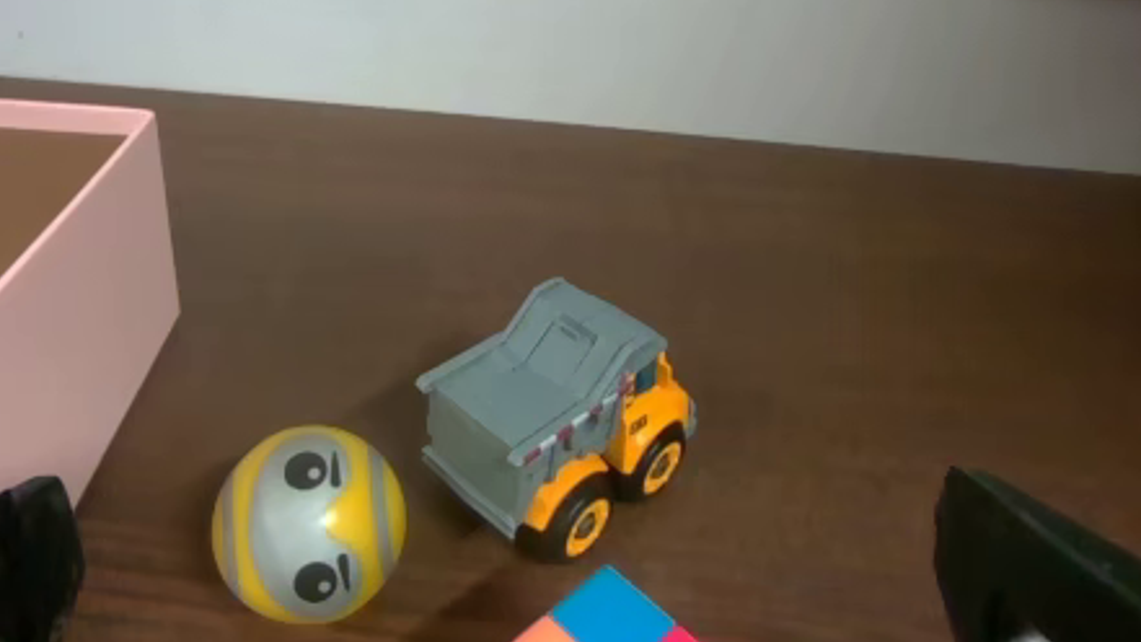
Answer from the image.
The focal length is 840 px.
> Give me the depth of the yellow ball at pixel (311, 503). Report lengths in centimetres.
23.7 cm.
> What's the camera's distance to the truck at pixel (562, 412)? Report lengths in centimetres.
26.3 cm.
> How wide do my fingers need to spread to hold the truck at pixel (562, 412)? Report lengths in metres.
0.085 m.
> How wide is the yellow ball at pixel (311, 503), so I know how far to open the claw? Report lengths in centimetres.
5.5 cm.
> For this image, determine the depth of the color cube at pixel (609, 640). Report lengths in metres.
0.212 m.
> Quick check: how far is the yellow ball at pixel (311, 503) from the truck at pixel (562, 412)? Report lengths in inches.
3.2 in.
